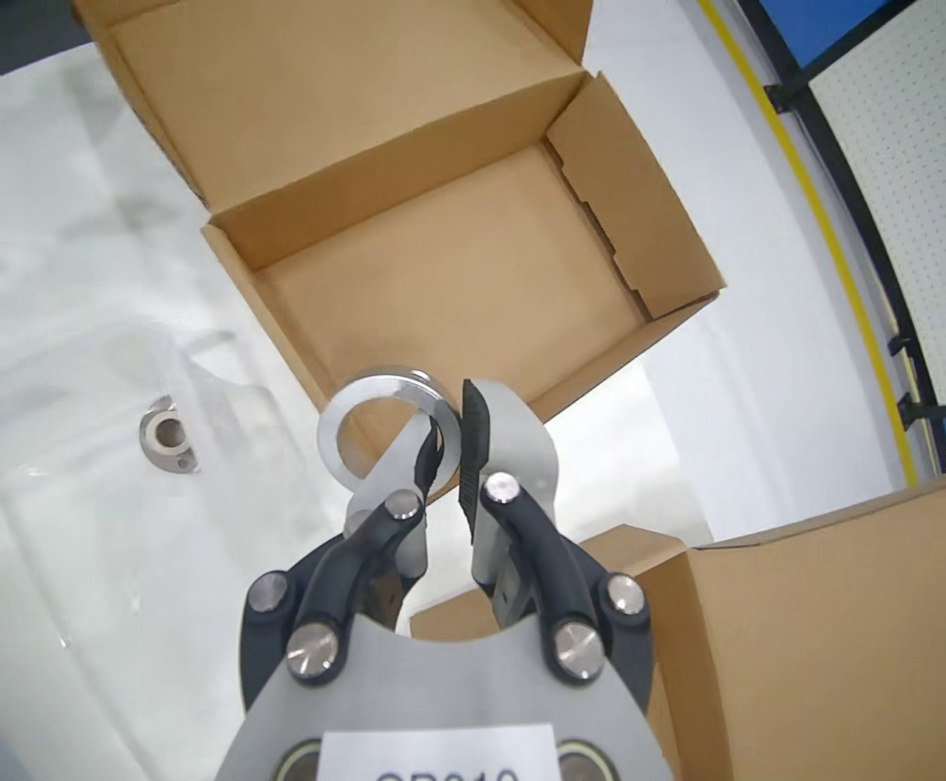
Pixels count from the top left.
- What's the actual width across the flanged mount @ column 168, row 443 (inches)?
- Looks like 1.2 inches.
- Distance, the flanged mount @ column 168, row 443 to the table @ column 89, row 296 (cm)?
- About 12.3 centimetres.
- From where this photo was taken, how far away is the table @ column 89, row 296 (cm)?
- The camera is 24.0 centimetres from the table @ column 89, row 296.
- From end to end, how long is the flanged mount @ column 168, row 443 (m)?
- It measures roughly 0.050 metres.
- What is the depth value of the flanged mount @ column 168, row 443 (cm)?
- I'd estimate 24.5 centimetres.
